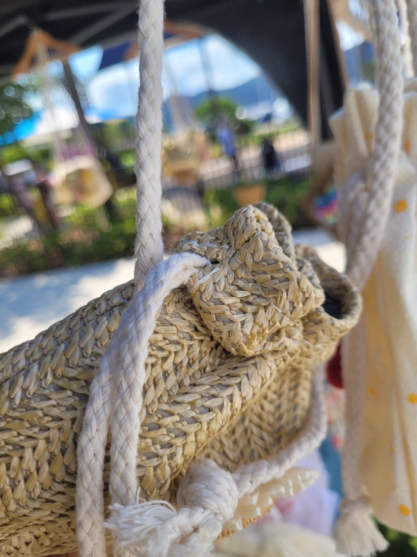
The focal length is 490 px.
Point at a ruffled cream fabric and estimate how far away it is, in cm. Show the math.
Position in the image: (271, 493)
Edges: (223, 526), (313, 469)
Span in the image = sqrt((313 - 223)^2 + (526 - 469)^2) = 107 px
Real span ≈ 4.7 cm
Depth = focal length * real span / span in the image = 490 * 4.7 / 107 = 21.5 cm
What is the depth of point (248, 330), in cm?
20.4
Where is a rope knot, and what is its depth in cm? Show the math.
Position in the image: (208, 490)
Edges: (185, 476), (237, 505)
Span in the image = sqrt((237 - 185)^2 + (505 - 476)^2) = 60 px
Real span ≈ 2.4 cm
Depth = focal length * real span / span in the image = 490 * 2.4 / 60 = 19.6 cm
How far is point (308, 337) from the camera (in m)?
0.219
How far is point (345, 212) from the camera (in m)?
0.248
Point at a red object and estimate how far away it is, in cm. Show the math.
Position in the image: (335, 370)
Edges: (335, 386), (339, 344)
Span in the image = sqrt((339 - 335)^2 + (386 - 344)^2) = 42 px
Real span ≈ 2.4 cm
Depth = focal length * real span / span in the image = 490 * 2.4 / 42 = 28.0 cm
